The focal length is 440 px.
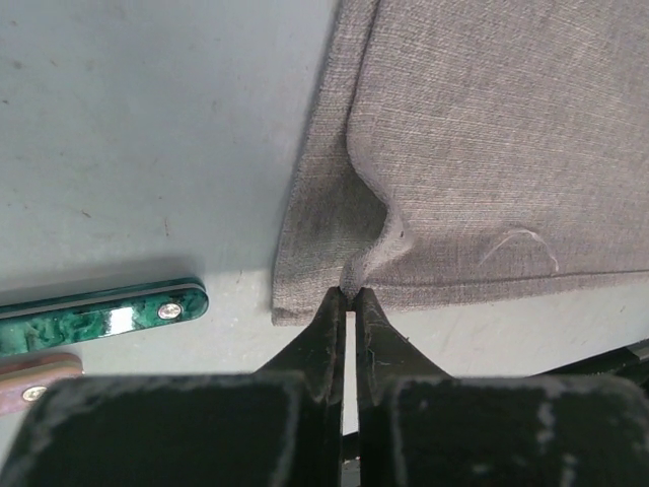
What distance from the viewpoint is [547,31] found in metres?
0.140

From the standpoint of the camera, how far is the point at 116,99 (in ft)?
0.338

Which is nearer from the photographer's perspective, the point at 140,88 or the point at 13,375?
the point at 140,88

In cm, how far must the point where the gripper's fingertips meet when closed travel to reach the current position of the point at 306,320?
3.1

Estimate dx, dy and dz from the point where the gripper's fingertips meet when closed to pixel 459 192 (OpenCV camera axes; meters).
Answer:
(0.042, -0.038, 0.016)

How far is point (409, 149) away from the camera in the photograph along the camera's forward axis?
0.144m

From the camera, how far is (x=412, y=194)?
156mm

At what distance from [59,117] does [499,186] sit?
14.9cm

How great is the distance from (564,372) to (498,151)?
27.3 cm

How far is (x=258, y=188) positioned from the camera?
5.16 inches

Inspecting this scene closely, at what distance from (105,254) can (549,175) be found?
0.564 feet

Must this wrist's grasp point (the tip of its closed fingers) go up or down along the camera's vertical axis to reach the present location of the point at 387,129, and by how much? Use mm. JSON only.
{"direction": "up", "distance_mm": 54}

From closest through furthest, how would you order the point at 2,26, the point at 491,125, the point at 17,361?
the point at 2,26
the point at 17,361
the point at 491,125

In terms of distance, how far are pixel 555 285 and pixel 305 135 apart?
188 millimetres

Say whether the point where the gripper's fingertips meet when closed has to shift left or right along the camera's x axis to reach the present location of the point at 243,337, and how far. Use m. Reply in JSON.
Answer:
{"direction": "left", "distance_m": 0.040}

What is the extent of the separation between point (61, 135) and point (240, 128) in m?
0.041

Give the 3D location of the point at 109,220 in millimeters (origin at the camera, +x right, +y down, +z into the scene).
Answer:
(-56, -6, 118)

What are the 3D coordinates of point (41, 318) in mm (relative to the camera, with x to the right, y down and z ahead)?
(-73, 19, 119)

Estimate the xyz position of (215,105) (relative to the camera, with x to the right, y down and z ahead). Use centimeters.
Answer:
(-2.7, -3.5, 11.3)

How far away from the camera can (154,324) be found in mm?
134

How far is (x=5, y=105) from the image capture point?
0.314 ft

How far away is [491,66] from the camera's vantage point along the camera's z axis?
13.9cm

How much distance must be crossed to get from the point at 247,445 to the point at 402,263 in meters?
0.148

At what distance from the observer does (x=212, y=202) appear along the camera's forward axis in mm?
128

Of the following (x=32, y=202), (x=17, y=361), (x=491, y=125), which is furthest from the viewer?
(x=491, y=125)

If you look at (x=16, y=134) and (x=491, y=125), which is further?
(x=491, y=125)
